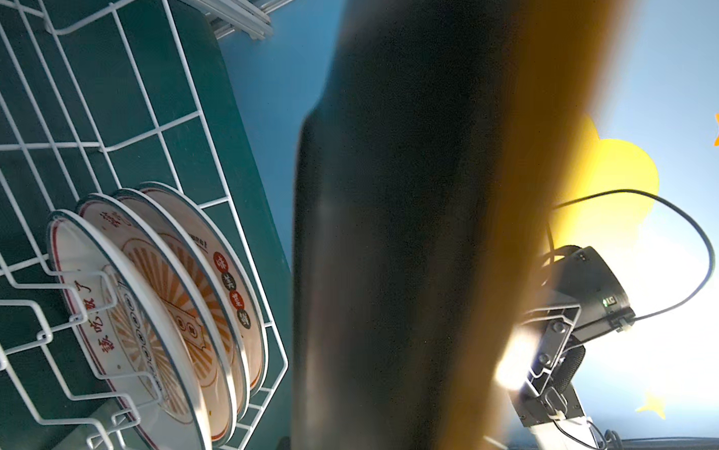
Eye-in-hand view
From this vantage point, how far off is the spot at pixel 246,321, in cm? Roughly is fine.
Close to 22 cm.
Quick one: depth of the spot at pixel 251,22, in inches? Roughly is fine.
Somewhere near 22 in.
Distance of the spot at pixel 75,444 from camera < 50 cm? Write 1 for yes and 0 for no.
1
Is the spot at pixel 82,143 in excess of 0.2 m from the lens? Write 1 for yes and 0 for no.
1
